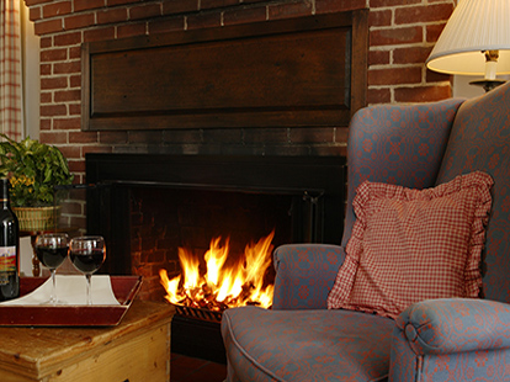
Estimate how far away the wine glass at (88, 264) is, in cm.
130.8
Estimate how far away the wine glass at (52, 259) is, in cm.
133.4
